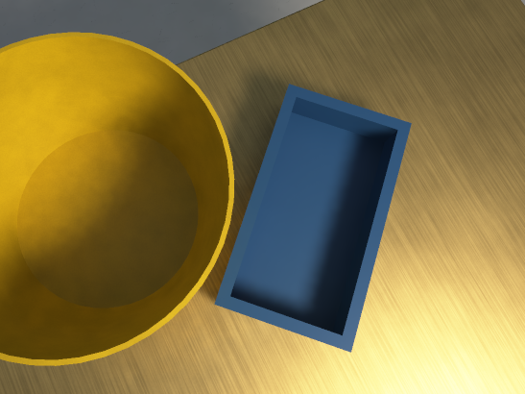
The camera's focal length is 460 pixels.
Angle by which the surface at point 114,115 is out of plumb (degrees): 20
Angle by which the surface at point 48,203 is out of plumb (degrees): 90
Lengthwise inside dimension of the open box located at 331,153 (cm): 15.0
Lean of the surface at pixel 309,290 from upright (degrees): 90
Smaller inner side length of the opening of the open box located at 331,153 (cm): 7.7
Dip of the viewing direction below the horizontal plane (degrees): 77
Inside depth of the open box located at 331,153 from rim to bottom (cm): 2.9
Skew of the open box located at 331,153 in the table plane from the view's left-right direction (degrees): 72
